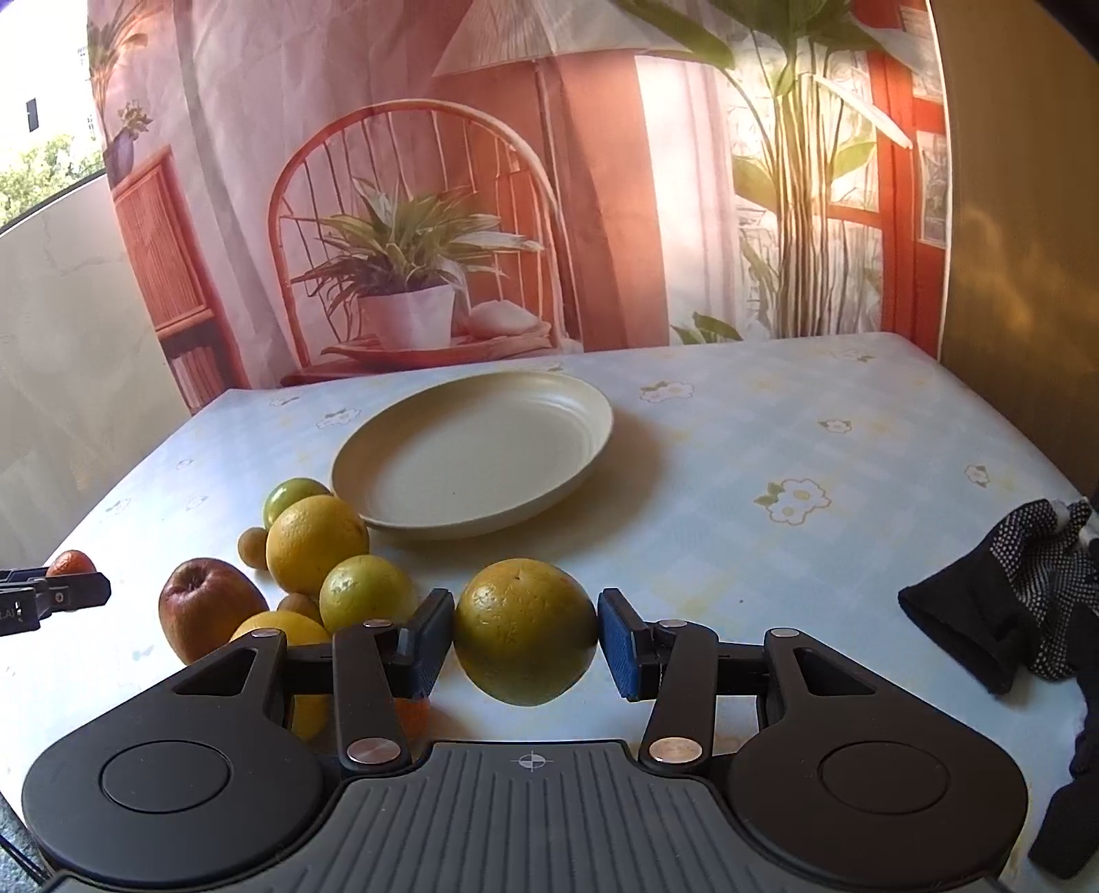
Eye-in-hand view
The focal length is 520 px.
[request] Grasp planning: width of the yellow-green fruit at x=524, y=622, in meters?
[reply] Around 0.039 meters, I'd say.
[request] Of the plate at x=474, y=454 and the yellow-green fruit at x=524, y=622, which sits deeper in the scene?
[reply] That's the plate.
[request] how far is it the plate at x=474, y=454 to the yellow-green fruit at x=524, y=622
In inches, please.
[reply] 9.5 inches or so.
